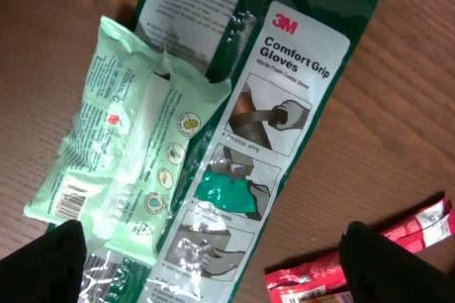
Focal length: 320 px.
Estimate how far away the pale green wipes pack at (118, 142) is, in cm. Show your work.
Actual span ~ 6.5 cm
Edge pixels: (74, 121), (179, 172)
Span in the image = sqrt((179 - 74)**2 + (172 - 121)**2) = 117 px
Depth = focal length * actual span / span in the image = 320 * 6.5 / 117 = 17.8 cm
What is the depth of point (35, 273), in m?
0.072
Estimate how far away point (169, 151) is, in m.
0.179
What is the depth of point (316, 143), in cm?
22.8
